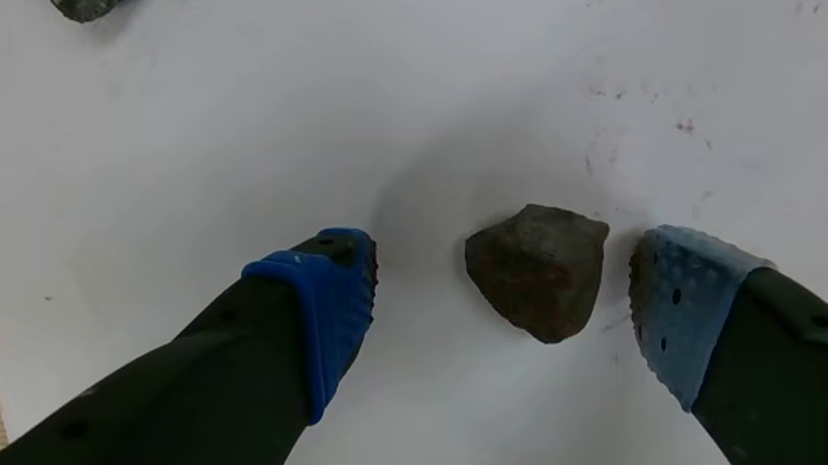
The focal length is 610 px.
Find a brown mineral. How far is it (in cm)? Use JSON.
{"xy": [541, 268], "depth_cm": 10.0}
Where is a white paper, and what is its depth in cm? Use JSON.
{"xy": [756, 39], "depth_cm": 10.1}
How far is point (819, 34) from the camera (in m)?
0.100
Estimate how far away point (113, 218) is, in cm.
12.0
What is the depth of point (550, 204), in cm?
11.5
